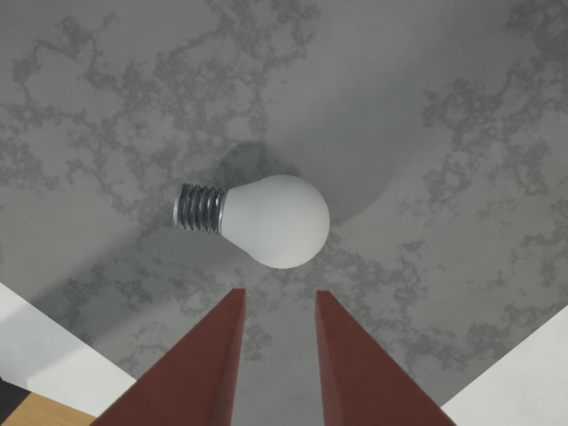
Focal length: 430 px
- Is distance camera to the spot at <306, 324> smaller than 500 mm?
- yes
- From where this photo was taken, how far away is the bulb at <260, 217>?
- 211 mm
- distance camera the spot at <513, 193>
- 245 mm
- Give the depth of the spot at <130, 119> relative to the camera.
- 250 mm
